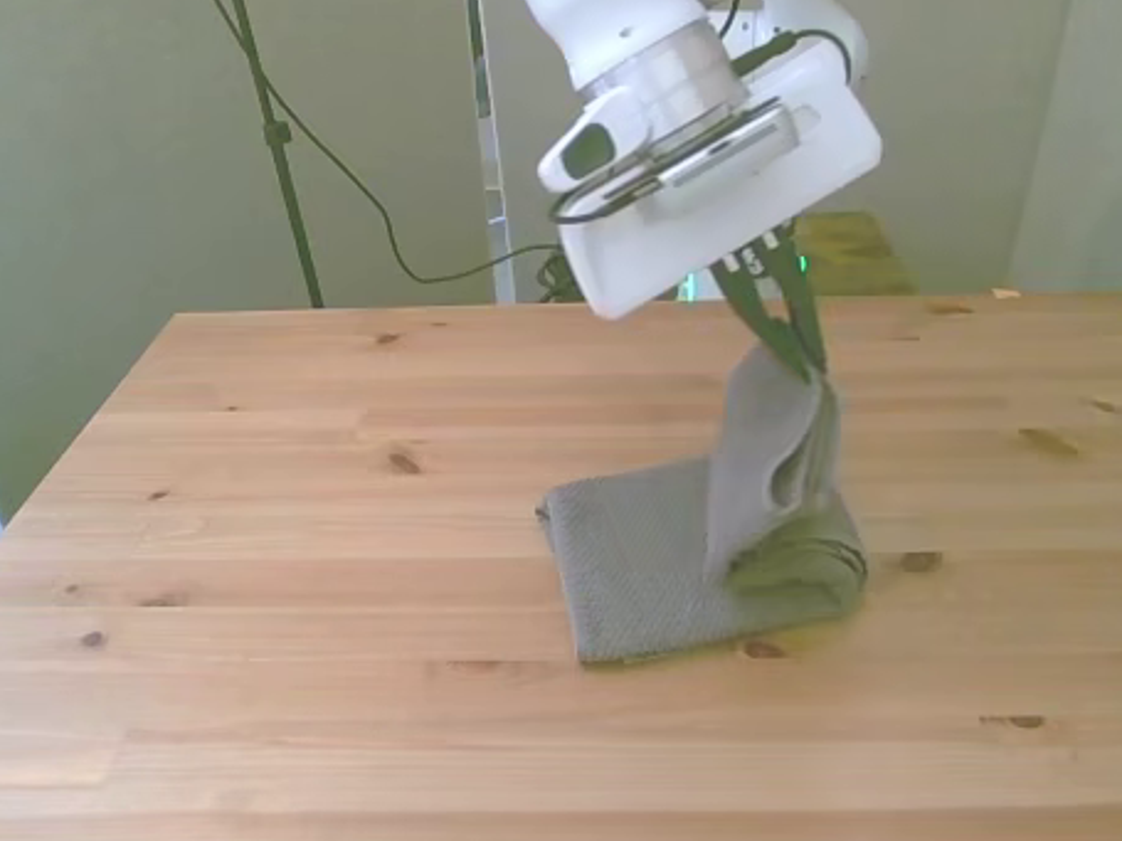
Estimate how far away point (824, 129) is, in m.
0.573
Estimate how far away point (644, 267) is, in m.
0.578
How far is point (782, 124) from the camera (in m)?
0.572
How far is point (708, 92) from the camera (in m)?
0.539
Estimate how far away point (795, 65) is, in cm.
56.4
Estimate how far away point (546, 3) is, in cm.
53.6
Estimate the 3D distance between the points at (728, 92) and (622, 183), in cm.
7.7
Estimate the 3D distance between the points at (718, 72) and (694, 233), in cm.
9.1
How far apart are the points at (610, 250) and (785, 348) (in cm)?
12.7
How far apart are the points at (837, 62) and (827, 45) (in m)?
0.012
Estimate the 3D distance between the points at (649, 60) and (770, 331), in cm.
17.9
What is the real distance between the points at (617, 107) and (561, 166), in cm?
4.5
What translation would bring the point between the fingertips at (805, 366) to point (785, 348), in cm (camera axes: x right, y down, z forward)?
-1.5, -1.1, -1.5
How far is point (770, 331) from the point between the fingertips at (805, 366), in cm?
3.8
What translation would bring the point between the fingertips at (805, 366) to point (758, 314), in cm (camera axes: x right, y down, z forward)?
-3.3, -3.1, -2.2
